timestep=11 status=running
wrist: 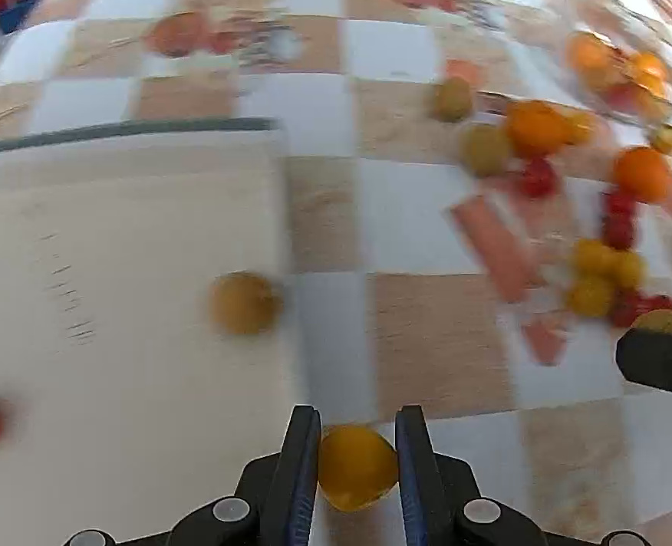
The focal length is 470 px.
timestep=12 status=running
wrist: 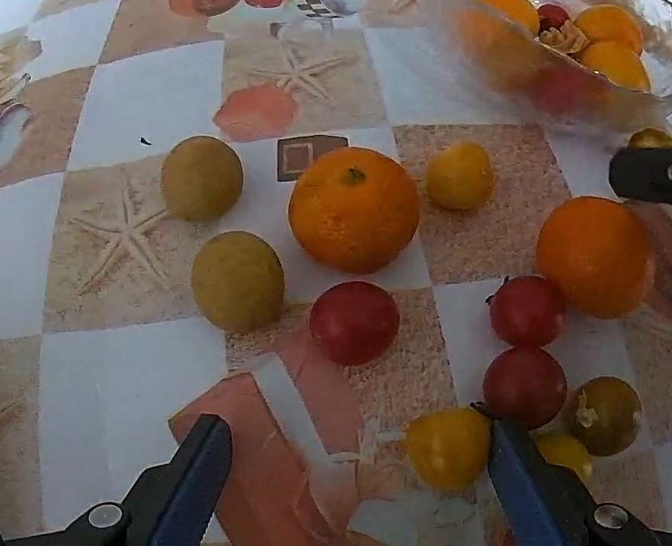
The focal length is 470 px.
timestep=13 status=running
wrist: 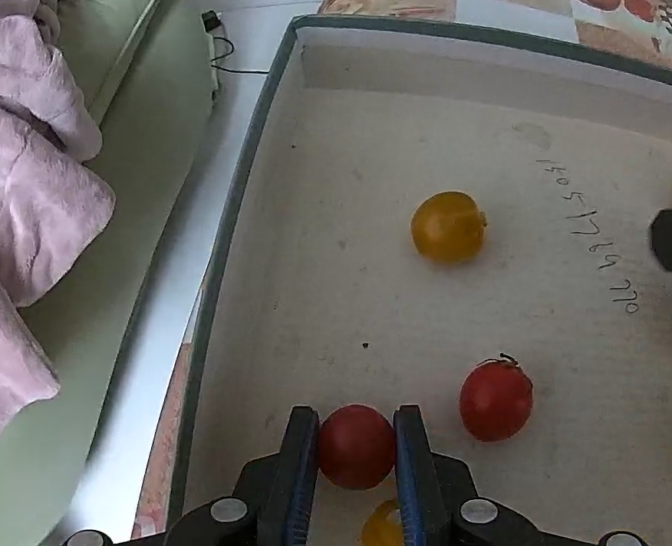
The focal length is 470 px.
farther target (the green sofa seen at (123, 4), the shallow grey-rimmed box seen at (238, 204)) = The green sofa
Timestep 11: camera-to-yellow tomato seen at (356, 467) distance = 106mm
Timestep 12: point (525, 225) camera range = 154mm
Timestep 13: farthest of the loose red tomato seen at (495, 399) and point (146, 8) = Point (146, 8)
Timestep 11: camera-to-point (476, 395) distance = 190mm
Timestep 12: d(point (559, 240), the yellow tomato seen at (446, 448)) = 65mm
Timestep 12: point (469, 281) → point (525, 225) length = 32mm
